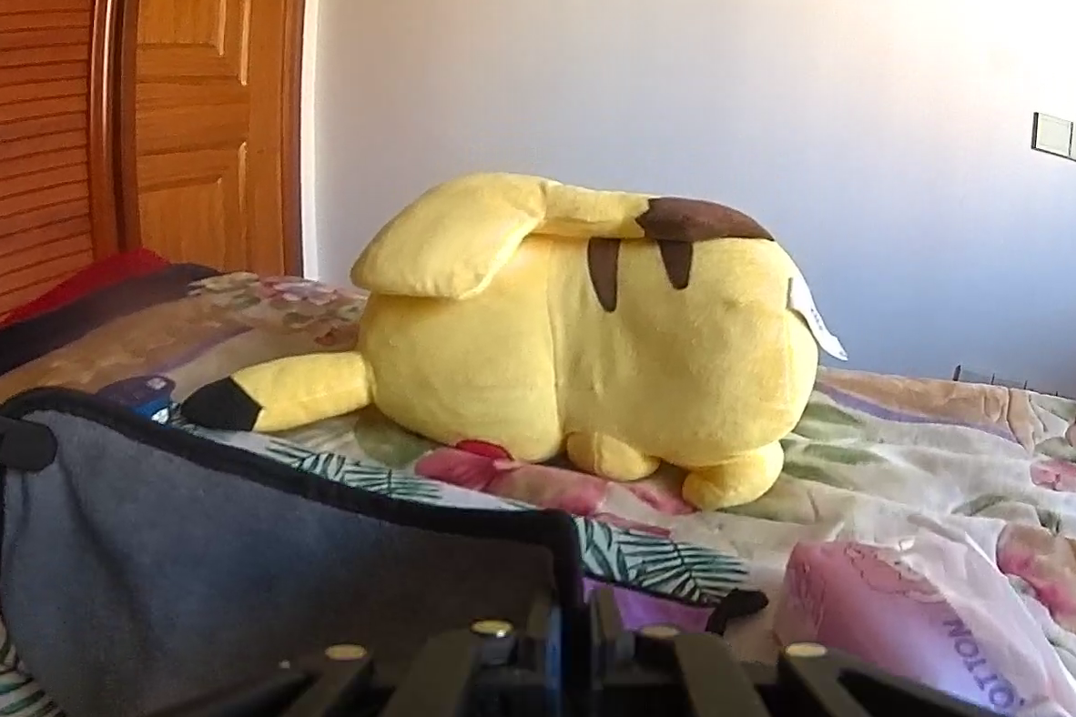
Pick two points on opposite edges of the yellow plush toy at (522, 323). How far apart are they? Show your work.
Real size ≈ 21.1 cm
Edge pixels: (502, 447), (546, 180)
Apparent size = √((546 − 502)² + (447 − 180)²) = 271 px
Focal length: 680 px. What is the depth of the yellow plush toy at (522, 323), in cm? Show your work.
Distance from the camera = focal length × real size ÷ apparent size = 680 × 21.1 ÷ 271 = 52.9 cm
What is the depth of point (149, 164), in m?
1.18
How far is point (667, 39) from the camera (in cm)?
125.0
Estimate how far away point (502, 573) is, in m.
0.15
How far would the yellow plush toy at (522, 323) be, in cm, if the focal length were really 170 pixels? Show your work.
Distance from the camera = focal length × real size ÷ apparent size = 170 × 21.1 ÷ 271 = 13.2 cm
